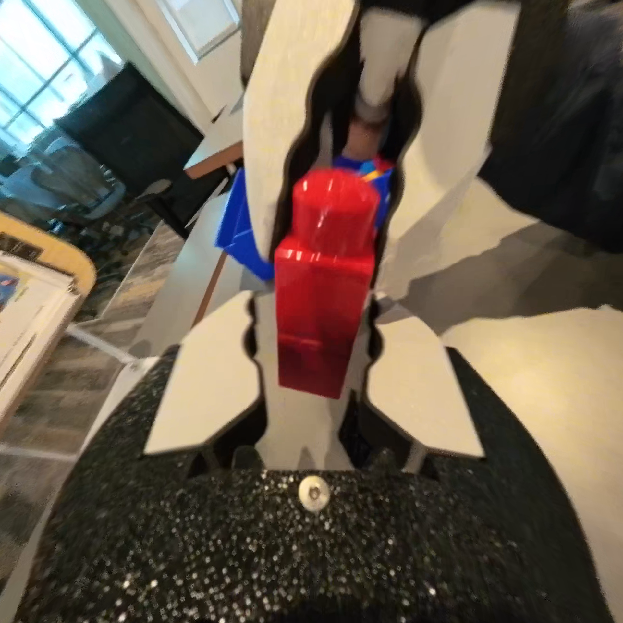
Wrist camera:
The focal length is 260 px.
### Out of the point at (6, 13) and the point at (353, 367), which one is the farther away?
point at (6, 13)

### If you stretched a string from the point at (89, 350) straight to the point at (353, 367), how long would it be, in metres? Leave out the unit.
2.516

### How much more distant than the point at (565, 397) is the point at (89, 350), in metres? Leave out the unit.
1.845

### Range to the point at (525, 360), in metres? Leave out the unit.
0.226

### What's the camera depth reading for the point at (465, 248), in metres? Leave out the unit.
0.310

### What depth does the camera see the point at (113, 240) at, in metres? Leave out the unit.
3.064

### If you stretched a string from the point at (113, 240) straight to the point at (6, 13), how long would it be, in metres? Leave out the unit.
2.903

